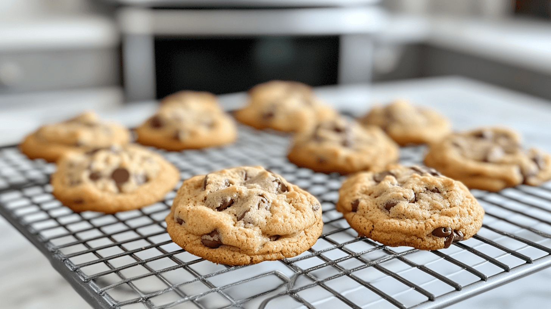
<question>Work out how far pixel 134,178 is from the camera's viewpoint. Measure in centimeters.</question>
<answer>49.3</answer>
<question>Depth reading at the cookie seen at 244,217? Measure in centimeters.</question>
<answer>41.0</answer>
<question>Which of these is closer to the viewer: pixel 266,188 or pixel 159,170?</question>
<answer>pixel 266,188</answer>
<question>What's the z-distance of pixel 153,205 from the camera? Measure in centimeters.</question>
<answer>48.5</answer>
